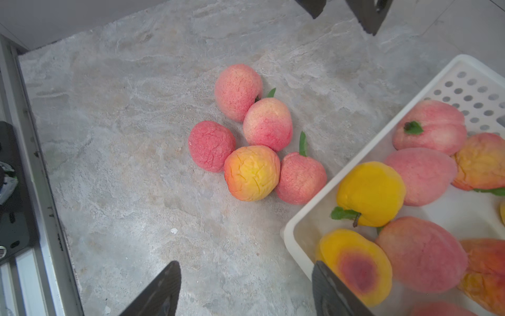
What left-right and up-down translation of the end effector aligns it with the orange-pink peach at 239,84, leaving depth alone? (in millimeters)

left 10; up 73

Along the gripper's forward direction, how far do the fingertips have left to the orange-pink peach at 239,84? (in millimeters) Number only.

200

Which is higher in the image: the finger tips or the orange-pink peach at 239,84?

the orange-pink peach at 239,84

